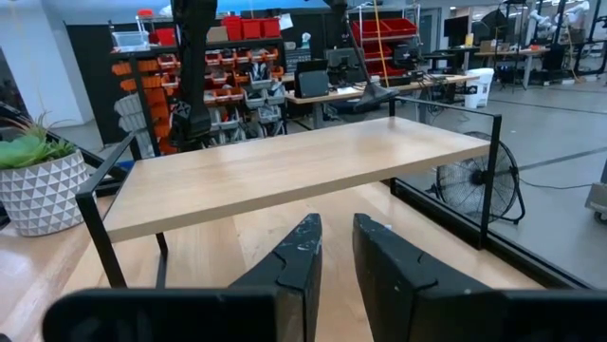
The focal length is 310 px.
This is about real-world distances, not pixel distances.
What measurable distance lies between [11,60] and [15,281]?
571.3 cm

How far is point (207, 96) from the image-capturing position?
2266 millimetres

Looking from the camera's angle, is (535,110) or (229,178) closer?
(229,178)

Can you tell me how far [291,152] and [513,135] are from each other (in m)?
4.015

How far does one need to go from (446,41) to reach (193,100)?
225.27 inches

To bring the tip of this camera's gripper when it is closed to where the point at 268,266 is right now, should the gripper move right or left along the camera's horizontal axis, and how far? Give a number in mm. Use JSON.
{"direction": "left", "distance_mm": 19}

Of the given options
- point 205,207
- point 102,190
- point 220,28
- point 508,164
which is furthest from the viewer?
point 220,28

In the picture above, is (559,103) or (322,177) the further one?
(559,103)

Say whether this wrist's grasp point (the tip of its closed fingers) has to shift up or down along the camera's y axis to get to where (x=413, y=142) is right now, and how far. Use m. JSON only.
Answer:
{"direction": "up", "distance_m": 0.057}

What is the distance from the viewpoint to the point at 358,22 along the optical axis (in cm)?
492.5

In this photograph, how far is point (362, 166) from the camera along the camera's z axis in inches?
12.60

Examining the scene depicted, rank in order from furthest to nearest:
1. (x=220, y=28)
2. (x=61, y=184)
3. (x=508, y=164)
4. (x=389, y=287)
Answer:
(x=220, y=28)
(x=508, y=164)
(x=61, y=184)
(x=389, y=287)

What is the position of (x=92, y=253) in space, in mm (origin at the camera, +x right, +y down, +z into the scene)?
(-336, 127, 478)

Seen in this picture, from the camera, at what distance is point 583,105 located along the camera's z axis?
14.600 ft

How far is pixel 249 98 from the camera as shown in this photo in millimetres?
2343

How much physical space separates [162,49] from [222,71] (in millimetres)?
445

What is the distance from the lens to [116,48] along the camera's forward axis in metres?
2.456

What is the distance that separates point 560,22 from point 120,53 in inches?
266.34

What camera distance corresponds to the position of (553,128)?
3618mm

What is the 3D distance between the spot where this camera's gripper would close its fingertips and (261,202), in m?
0.172

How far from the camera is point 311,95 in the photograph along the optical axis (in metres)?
2.391

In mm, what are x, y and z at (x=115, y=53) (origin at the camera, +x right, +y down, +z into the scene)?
(-1506, -940, 2401)

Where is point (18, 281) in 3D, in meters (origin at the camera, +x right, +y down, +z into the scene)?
(-0.404, 0.153, 0.427)

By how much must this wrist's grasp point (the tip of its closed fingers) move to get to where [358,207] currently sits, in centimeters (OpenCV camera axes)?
(8.3, 4.3, 43.6)

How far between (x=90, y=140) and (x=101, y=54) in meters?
1.228

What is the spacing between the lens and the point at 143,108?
2.565 meters

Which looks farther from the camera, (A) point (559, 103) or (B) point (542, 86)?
(B) point (542, 86)
